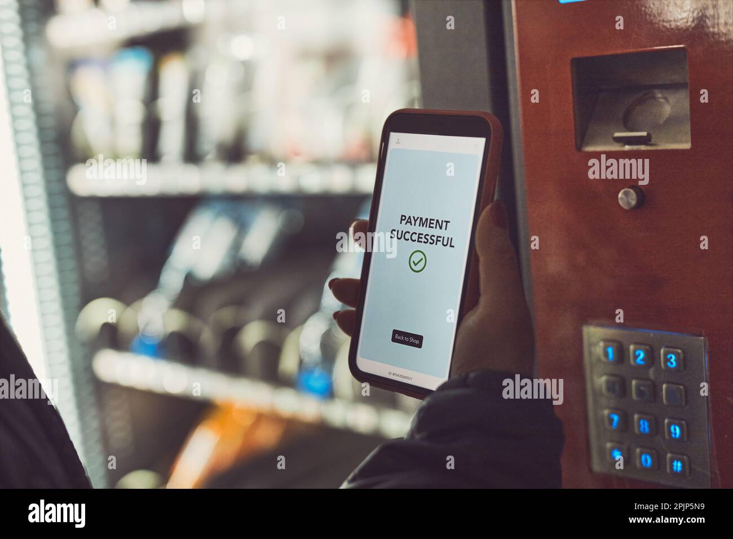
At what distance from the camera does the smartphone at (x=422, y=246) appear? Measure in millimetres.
Somewhere near 589 millimetres.
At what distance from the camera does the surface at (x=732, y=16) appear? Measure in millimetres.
Somewhere near 484 millimetres.
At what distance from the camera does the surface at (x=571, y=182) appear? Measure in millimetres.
Somewhere near 543 millimetres.
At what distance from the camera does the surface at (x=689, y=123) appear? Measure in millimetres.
Somewhere near 512 millimetres.
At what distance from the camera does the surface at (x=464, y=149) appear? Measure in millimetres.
Somewhere near 573 millimetres.
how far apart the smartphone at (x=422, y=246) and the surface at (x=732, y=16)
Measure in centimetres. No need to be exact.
20 centimetres
